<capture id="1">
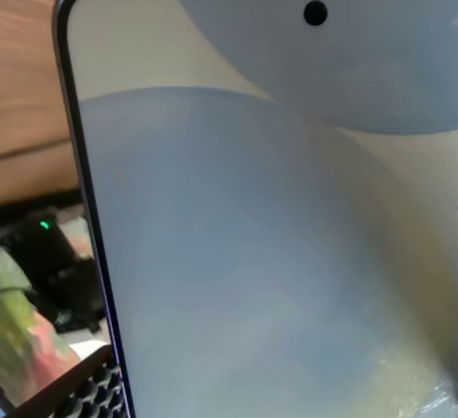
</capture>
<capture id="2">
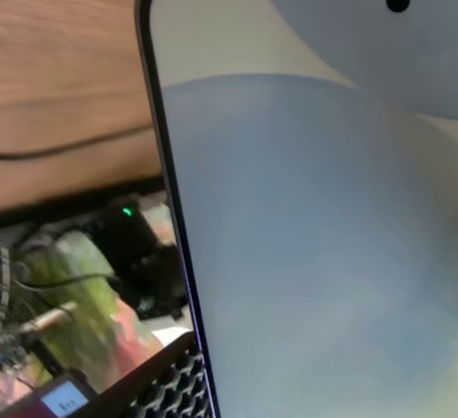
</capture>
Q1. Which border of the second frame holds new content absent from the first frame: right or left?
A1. left

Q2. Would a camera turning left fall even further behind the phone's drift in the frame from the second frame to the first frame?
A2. no

